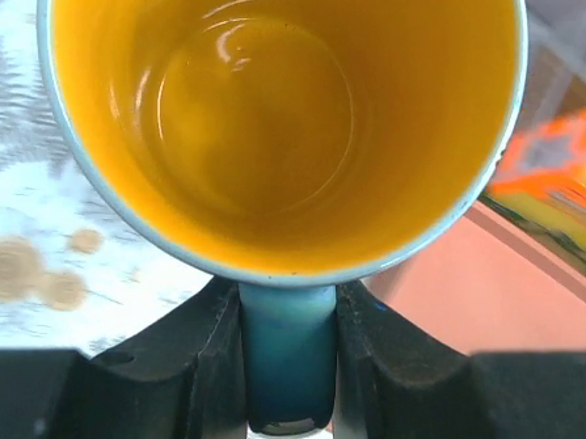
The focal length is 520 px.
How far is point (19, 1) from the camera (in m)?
0.385
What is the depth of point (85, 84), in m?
0.094
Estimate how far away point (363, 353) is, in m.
0.077
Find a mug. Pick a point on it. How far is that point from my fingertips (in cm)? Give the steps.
Where the fingertips would meet: pixel (289, 263), depth ~ 14.9 cm
Mug: pixel (285, 62), depth ~ 15.3 cm
Ahead = object depth - fingertip depth = 15.3 - 14.9 = 0.4 cm
Right of the fingertips ~ -0.1 cm
Down from the fingertips ~ -5.9 cm
Distance = sqrt(ahead**2 + right**2 + down**2) = sqrt(0.4**2 + (-0.1)**2 + (-5.9)**2) = 5.9 cm
